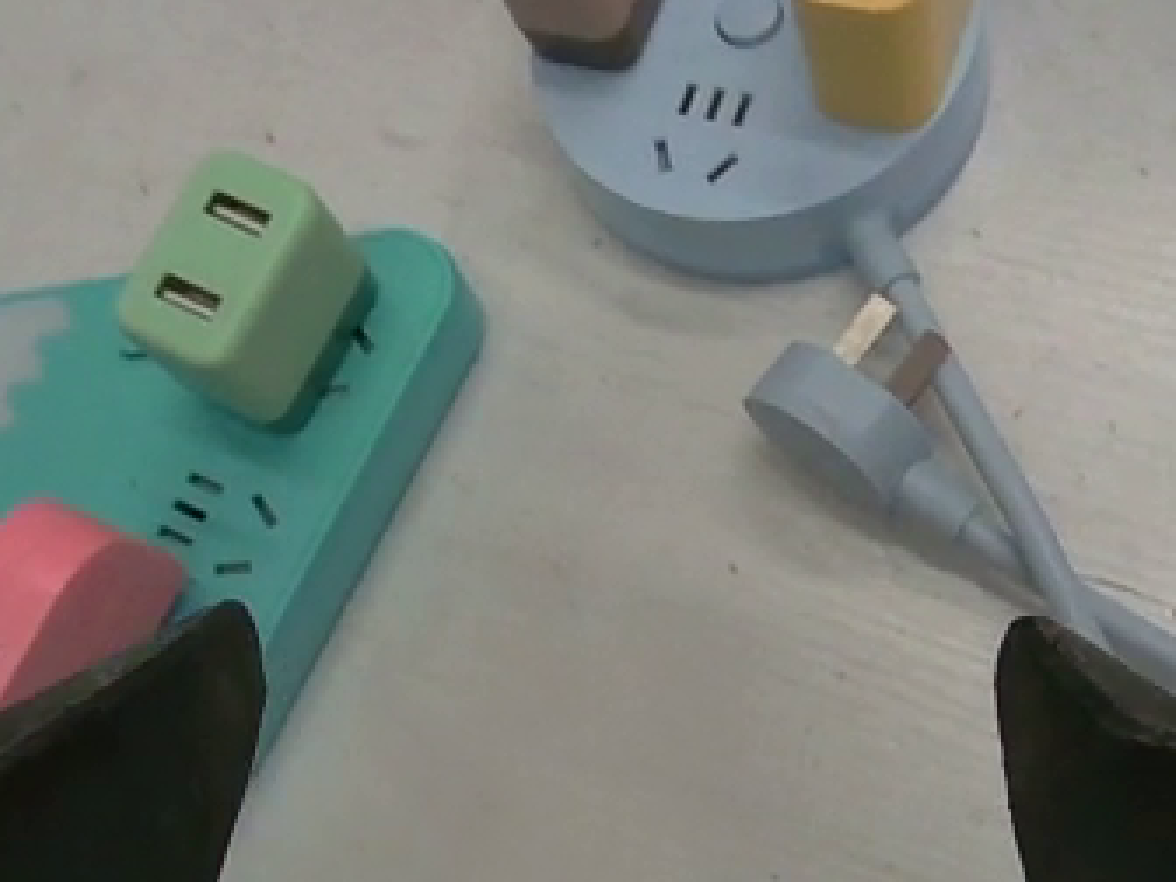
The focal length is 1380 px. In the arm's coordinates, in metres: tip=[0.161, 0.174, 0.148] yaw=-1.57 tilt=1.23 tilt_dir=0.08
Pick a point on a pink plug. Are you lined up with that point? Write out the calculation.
Pink plug: pixel (61, 589)
Where the gripper would land if it went straight down: (805, 797)
Error right in the image ≈ -0.109 m
Error up in the image ≈ 0.025 m
Image right, in the arm's axes = (cos(yaw), sin(yaw)) = (cos(-1.57), sin(-1.57)) = (0.001, -1.000)
Image up, in the arm's axes = (-sin(yaw), cos(yaw)) = (1.000, 0.001)
Move = error right × image right + error up × image up = -0.109 × (0.001, -1.000) + 0.025 × (1.000, 0.001) = (0.025, 0.109) m
Target = tip + move = (0.161, 0.174) + (0.025, 0.109) = (0.186, 0.283) m
Length of the move = √(0.025² + 0.109²) = 0.112 m
Lined up (within 0.02 m)? 0.112 ≥ 0.02, so no
